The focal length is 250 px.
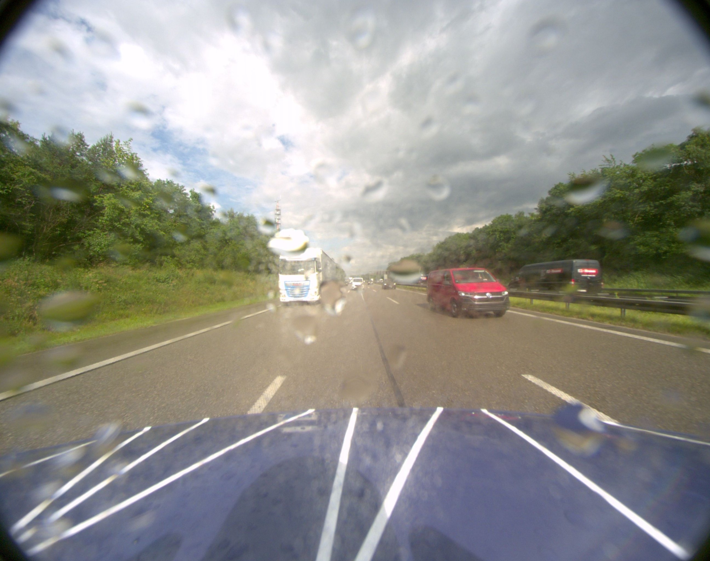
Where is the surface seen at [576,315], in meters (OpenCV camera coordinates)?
(8.18, 1.18, 9.28)

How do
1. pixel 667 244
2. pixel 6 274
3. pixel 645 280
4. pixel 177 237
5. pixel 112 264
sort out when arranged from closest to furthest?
pixel 6 274, pixel 645 280, pixel 112 264, pixel 177 237, pixel 667 244

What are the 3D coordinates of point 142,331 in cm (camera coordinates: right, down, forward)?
(-835, 186, 971)

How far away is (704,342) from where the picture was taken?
5514 mm

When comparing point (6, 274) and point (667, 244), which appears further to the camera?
point (667, 244)

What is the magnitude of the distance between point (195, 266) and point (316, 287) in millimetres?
17424

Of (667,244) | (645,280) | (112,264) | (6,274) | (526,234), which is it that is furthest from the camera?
(526,234)

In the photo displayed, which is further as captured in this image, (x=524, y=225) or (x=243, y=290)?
(x=524, y=225)

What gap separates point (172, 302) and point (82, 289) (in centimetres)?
426

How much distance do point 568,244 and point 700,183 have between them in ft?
55.1

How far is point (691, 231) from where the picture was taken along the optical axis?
89.1 ft

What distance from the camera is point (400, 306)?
15.1m

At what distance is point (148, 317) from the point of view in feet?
43.7

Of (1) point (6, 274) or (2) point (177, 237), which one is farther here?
(2) point (177, 237)

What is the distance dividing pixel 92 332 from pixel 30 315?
70.6 inches

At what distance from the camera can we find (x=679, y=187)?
29124mm

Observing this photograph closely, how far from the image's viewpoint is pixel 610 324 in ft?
24.9

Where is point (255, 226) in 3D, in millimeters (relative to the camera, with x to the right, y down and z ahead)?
(-19811, -11224, 49055)

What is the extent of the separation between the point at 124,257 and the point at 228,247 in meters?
17.9

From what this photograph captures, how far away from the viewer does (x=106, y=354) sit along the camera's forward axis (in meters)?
6.32

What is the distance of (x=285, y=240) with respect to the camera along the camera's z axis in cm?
5791

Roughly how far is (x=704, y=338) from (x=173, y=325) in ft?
53.9

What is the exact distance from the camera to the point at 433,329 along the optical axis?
818cm
